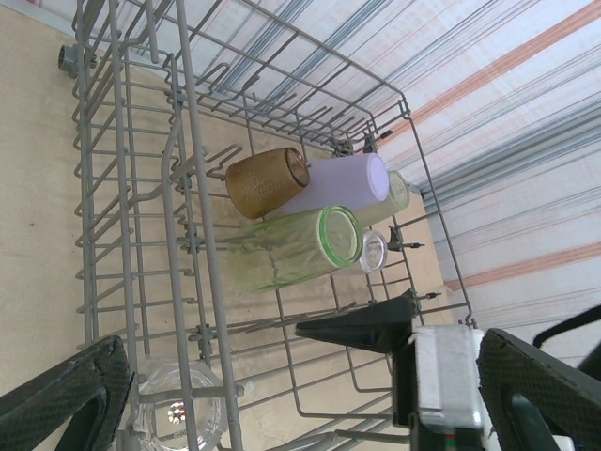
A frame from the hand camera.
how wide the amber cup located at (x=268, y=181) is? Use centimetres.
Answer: Close to 6.6 cm.
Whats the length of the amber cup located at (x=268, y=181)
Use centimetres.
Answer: Around 9.6 cm long.
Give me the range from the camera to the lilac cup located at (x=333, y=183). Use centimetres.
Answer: Somewhere near 45.0 cm.
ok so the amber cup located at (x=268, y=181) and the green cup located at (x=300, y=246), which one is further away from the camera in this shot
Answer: The farther one is the amber cup.
